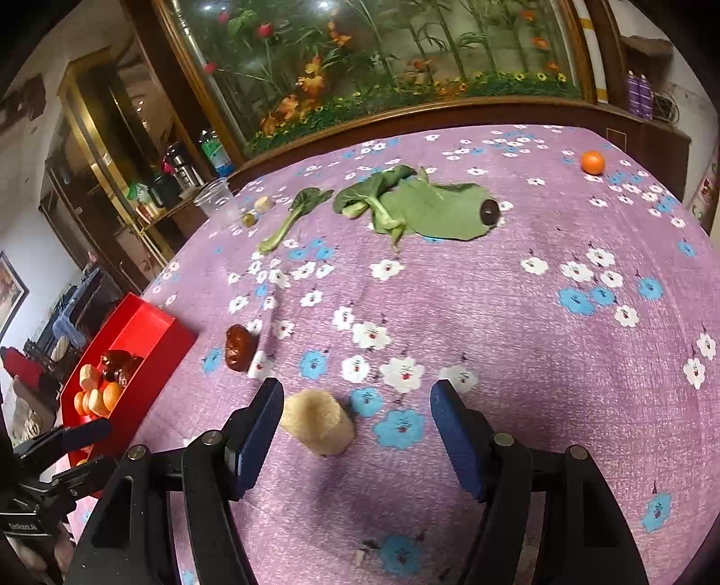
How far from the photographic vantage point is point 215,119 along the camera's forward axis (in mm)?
1067

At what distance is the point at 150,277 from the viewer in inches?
120.31

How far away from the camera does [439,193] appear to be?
0.895 feet

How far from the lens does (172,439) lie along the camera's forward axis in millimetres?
173

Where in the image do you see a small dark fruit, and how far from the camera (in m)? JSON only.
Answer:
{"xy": [489, 212], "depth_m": 0.212}

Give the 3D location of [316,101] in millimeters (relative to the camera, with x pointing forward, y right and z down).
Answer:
(1003, -181, -966)

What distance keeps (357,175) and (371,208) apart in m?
0.143

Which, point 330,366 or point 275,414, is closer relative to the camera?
point 275,414

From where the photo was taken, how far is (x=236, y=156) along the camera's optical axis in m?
1.246

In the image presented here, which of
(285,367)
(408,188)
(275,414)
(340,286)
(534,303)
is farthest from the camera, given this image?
(408,188)

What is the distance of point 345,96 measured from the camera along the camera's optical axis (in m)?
0.984

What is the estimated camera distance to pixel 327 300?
0.218m

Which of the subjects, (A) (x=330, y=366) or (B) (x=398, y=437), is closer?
(B) (x=398, y=437)

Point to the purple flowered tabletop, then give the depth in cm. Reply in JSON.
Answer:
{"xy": [540, 360], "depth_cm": 12.6}

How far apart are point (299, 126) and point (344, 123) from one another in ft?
0.753

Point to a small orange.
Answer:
(592, 162)

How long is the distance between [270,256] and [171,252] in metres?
2.088

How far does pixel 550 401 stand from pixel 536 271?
98 millimetres

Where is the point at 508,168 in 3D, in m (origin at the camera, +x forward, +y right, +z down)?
(0.282, 0.196, -0.183)

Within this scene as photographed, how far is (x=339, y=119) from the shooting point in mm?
1052
